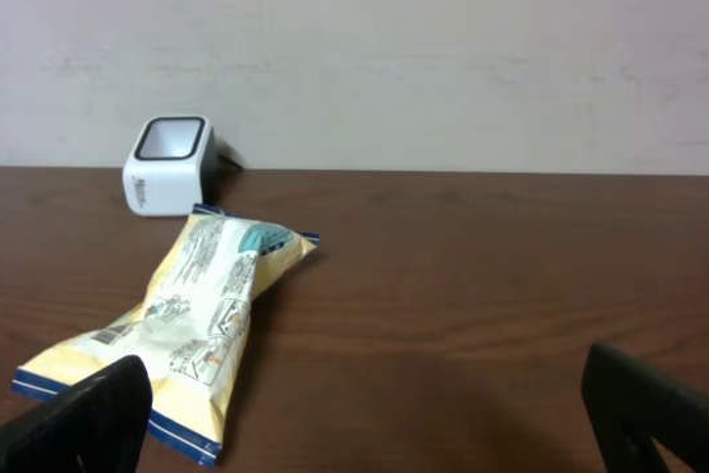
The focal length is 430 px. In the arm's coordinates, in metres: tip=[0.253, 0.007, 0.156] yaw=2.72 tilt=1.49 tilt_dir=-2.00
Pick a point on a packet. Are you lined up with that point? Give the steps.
Packet: at (231, 255)
Where the gripper would land if lowered vertically: below the picture
Error right in the picture ~ -0.099 m
Error up in the picture ~ 0.213 m
Picture right, in the arm's axes = (cos(yaw), sin(yaw)) = (cos(2.72), sin(2.72)) = (-0.912, 0.409)
Picture up, in the arm's axes = (-sin(yaw), cos(yaw)) = (-0.409, -0.912)
Move = error right * picture right + error up * picture up = -0.099 * (-0.912, 0.409) + 0.213 * (-0.409, -0.912) = (0.003, -0.235) m
Goal = tip + move = (0.253, 0.007) + (0.003, -0.235) = (0.256, -0.228) m
Distance to move = sqrt(0.003**2 + (-0.235)**2) = 0.235 m
Lined up (within 0.02 m)? 0.235 >= 0.02, so no
